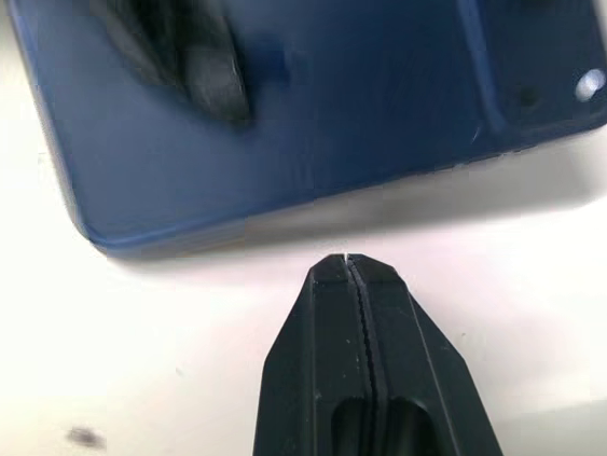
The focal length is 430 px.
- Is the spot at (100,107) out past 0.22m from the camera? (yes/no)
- no
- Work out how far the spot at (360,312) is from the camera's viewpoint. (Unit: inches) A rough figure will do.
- It's about 3in away.
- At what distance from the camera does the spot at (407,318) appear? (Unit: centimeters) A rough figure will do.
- I'd say 7cm.
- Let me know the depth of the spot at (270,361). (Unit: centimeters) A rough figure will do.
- The spot at (270,361) sits about 6cm away.
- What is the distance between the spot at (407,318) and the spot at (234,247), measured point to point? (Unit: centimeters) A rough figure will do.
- 7cm or so.
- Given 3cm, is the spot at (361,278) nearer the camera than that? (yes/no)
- no
